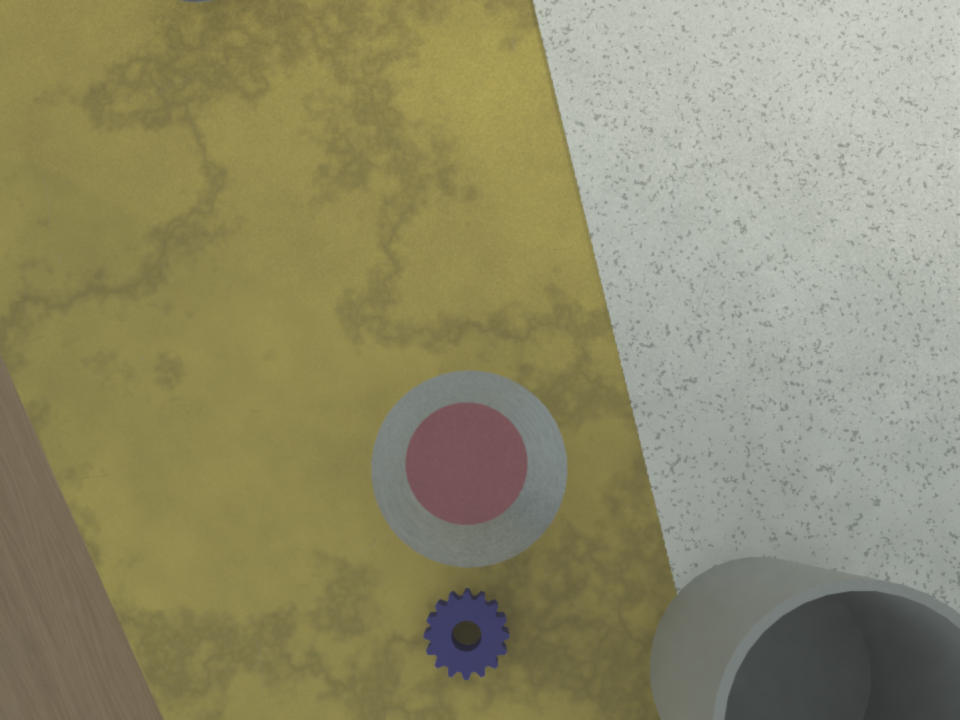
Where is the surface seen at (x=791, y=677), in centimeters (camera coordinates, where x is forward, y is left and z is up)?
(39.1, -11.1, -11.3)

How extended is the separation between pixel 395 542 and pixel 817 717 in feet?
0.534

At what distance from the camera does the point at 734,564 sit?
1.266ft

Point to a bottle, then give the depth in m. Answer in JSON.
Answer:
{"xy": [469, 468], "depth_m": 0.268}

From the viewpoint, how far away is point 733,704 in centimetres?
39.0

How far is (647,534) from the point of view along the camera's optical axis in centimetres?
40.3

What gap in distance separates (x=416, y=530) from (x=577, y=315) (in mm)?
141

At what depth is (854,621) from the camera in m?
0.393

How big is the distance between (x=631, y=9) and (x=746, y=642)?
252 mm

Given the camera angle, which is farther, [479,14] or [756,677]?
[479,14]

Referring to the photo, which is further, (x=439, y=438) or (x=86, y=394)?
(x=86, y=394)

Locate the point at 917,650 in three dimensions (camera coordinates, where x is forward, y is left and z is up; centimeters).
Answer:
(34.1, -13.6, -9.0)

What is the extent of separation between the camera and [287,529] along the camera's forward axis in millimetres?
404

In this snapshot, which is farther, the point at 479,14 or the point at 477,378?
the point at 479,14

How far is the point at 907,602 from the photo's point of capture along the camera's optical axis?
305mm

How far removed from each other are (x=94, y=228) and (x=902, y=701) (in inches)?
13.15

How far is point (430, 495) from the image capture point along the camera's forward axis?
268 millimetres

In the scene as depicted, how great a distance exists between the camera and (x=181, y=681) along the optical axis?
397 millimetres
